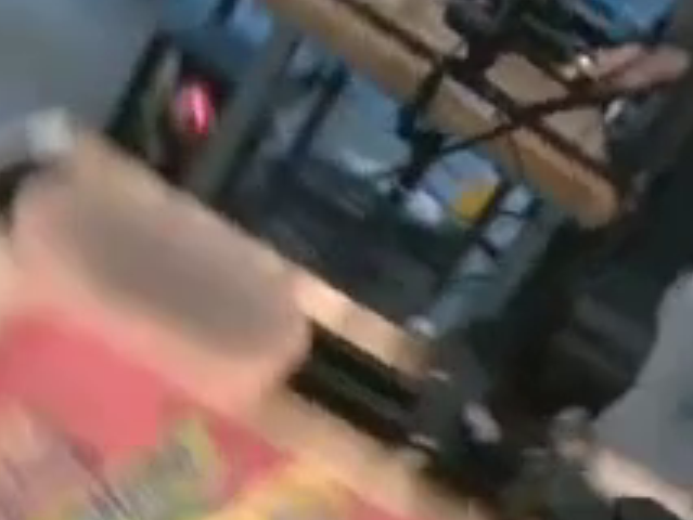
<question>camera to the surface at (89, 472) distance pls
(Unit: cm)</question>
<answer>42.5 cm</answer>
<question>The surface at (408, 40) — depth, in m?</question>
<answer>1.967 m</answer>
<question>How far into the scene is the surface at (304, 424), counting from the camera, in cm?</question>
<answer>68.0 cm</answer>
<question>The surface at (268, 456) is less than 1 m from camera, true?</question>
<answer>yes</answer>
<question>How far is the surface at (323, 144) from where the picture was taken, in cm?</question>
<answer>303.6 cm</answer>
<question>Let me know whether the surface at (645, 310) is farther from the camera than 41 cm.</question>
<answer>yes</answer>
